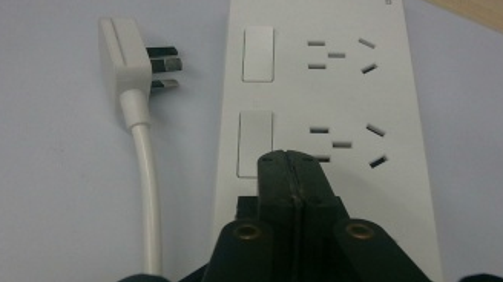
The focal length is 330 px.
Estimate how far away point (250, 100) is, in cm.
14.5
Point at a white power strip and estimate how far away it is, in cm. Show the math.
Position in the image: (391, 91)
Endpoints: (221, 129), (420, 129)
Size in the image = 420 - 221 = 199 px
Real size ≈ 8.3 cm
Distance = focal length * real size / size in the image = 330 * 8.3 / 199 = 13.8 cm
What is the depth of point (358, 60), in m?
0.149
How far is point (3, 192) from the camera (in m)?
0.159
